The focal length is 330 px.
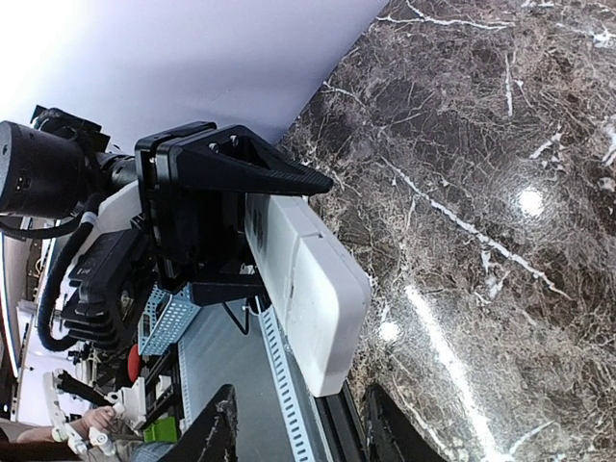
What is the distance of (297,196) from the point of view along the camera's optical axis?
158mm

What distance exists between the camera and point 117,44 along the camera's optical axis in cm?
45.9

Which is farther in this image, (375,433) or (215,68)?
(215,68)

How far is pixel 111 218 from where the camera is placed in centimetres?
15.0

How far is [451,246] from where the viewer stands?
0.972ft

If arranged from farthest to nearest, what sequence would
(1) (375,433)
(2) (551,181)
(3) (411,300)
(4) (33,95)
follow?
(4) (33,95)
(3) (411,300)
(2) (551,181)
(1) (375,433)

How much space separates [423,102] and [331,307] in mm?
359

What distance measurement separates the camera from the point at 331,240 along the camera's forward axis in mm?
125

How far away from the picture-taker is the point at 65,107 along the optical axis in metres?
0.499

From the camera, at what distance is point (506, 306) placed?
23.6cm

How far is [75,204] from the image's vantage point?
0.180m

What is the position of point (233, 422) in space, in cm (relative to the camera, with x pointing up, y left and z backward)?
(-5.8, 2.0, -8.7)

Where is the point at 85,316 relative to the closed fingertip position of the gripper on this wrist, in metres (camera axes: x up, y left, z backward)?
(0.021, 0.079, -0.008)

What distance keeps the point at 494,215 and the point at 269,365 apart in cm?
36.6

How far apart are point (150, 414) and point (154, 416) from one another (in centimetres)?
1.2

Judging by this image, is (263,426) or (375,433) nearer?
(375,433)

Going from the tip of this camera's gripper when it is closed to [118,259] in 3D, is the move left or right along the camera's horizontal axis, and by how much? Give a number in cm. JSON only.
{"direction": "left", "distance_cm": 7.5}

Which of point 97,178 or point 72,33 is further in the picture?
point 72,33

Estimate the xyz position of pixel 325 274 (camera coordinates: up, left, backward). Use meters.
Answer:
(-0.014, -0.009, -0.106)

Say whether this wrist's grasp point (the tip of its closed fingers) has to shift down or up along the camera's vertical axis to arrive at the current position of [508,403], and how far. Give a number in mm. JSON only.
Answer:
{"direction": "down", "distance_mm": 88}

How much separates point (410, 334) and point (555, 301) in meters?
0.146

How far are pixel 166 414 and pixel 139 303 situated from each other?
84.5cm

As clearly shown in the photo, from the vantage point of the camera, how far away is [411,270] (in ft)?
1.072

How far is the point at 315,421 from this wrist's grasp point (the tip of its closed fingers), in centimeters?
32.4

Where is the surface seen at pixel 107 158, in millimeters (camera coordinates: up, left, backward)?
(53, 138, -206)

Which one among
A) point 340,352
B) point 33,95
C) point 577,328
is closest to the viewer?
point 340,352

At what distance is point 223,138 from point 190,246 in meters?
0.067
